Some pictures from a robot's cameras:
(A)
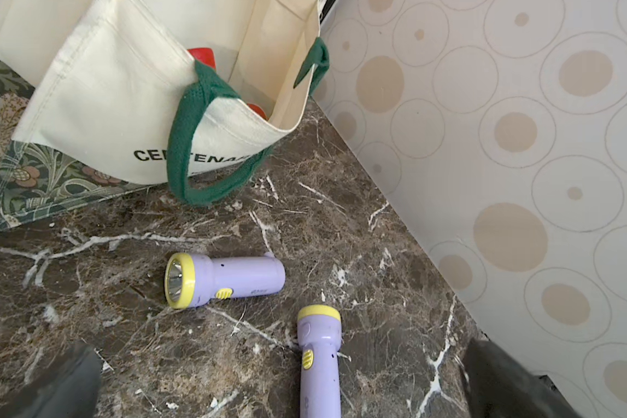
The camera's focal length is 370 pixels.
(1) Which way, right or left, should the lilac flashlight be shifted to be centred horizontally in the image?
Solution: Right.
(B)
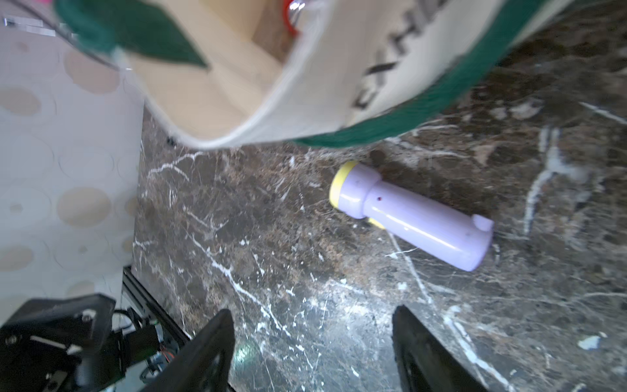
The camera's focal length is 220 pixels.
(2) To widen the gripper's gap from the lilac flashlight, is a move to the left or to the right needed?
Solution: Left.
